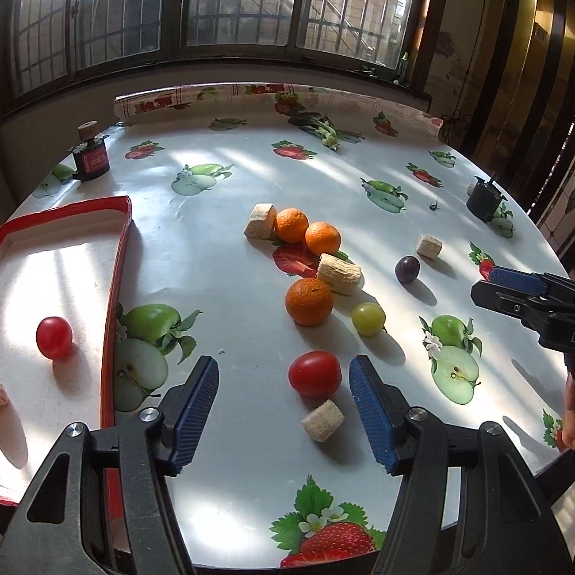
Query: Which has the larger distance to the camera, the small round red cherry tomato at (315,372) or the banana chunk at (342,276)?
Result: The banana chunk
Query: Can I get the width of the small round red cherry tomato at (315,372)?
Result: 3.4 cm
